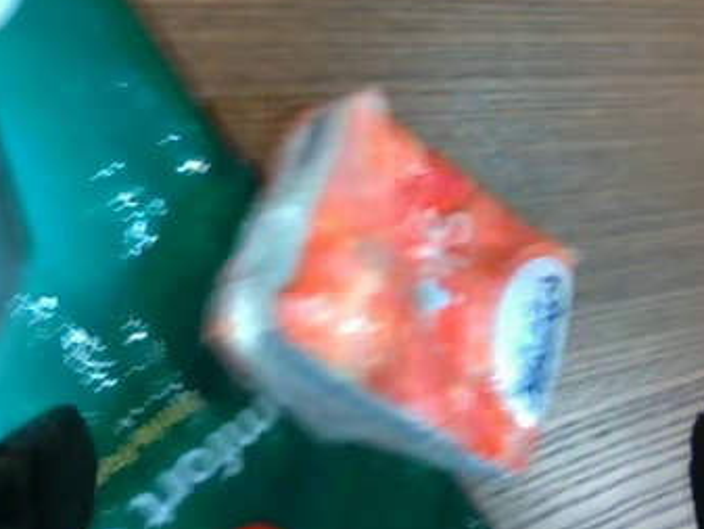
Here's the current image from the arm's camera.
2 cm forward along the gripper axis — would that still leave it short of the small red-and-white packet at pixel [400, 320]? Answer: yep
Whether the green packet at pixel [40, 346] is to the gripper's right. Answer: nope
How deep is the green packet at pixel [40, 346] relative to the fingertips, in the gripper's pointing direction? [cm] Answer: 2.4 cm
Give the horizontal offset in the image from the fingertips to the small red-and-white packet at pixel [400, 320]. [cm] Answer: 0.1 cm right
